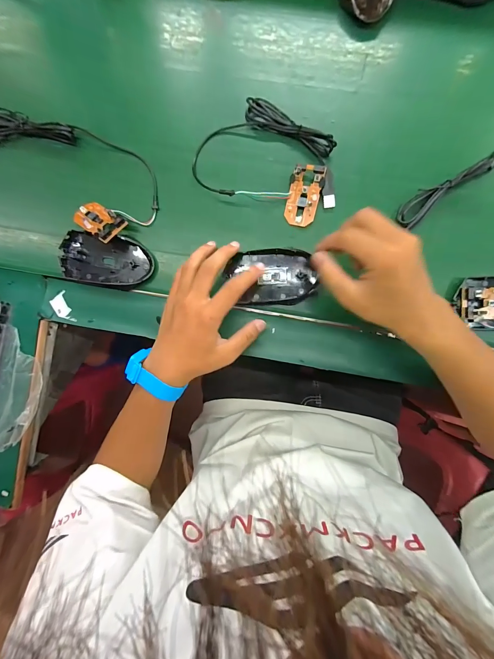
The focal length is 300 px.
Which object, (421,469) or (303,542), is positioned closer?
(303,542)

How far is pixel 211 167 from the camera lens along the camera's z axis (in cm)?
36.3

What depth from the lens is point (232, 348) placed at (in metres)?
0.315

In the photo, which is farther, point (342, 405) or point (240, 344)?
point (342, 405)

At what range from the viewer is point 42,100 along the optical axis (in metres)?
0.556

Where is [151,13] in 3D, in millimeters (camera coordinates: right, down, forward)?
(-129, -430, 403)

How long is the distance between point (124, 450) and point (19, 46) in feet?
2.277

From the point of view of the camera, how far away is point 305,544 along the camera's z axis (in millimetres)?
311

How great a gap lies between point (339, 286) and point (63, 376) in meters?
0.436

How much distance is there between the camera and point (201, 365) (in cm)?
31.2

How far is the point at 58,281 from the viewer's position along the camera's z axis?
1.207 ft

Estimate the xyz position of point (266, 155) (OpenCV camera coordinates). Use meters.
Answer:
(0.024, -0.216, 0.367)

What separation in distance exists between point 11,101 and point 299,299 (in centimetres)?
64.8

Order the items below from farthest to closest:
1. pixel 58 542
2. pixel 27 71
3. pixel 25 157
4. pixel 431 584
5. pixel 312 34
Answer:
pixel 27 71, pixel 25 157, pixel 312 34, pixel 58 542, pixel 431 584

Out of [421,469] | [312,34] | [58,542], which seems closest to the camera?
[58,542]

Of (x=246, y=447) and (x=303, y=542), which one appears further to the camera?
(x=246, y=447)

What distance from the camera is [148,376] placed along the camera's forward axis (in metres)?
0.315

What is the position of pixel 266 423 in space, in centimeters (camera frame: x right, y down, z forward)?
(3.1, 14.6, 46.0)

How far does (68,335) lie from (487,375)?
21.39 inches

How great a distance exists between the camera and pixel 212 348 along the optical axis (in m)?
0.306

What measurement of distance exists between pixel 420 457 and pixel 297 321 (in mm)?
634

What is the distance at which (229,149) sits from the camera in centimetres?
36.2

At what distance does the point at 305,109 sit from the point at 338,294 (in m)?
0.242
